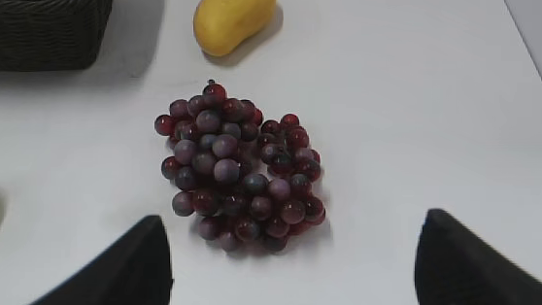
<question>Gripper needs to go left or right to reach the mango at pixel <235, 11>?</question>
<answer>Left</answer>
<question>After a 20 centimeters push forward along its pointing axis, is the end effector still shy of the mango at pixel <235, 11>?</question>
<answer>Yes</answer>
